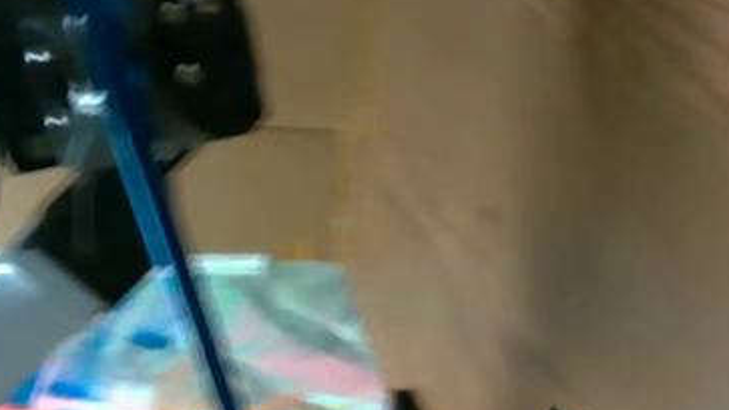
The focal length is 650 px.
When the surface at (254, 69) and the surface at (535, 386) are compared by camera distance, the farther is the surface at (535, 386).
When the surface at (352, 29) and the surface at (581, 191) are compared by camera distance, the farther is the surface at (352, 29).
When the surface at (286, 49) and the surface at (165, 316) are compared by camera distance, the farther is the surface at (165, 316).
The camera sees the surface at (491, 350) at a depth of 0.487 m.
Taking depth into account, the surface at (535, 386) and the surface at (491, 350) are 0.068 m apart.
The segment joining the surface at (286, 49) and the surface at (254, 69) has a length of 0.596 m.
